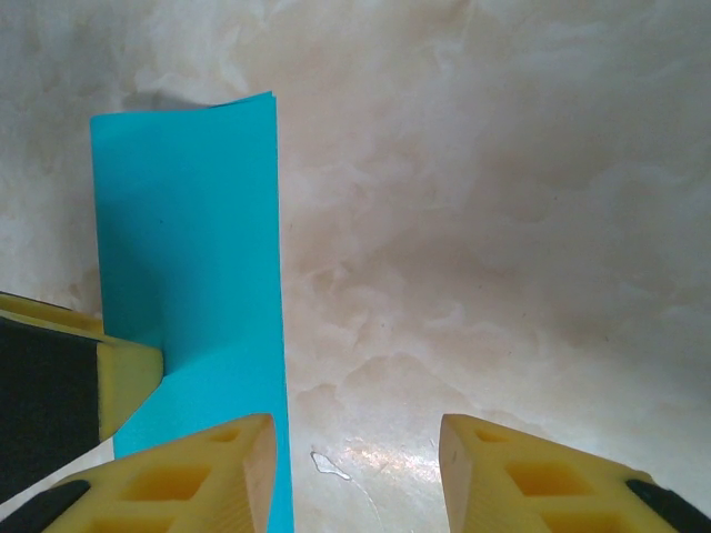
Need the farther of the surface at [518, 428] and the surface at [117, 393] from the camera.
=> the surface at [117, 393]
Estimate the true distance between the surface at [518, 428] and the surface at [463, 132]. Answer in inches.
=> around 3.4 inches
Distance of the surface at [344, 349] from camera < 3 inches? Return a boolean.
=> false
